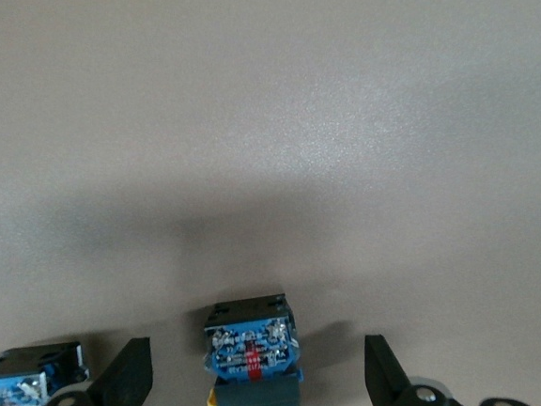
depth of point [378, 66]
(in cm) Reply in plain English.
=> Close to 15.9 cm.
depth of point [262, 341]
(in cm) Reply in plain English.
=> Close to 14.4 cm.
depth of point [472, 363]
(in cm) Reply in plain English.
=> Close to 16.8 cm.
depth of point [186, 65]
(in cm) Reply in plain English.
=> Close to 15.9 cm.
depth of point [447, 278]
(in cm) Reply in plain English.
=> Close to 16.5 cm.
depth of point [520, 124]
(in cm) Reply in plain English.
=> Close to 16.0 cm.
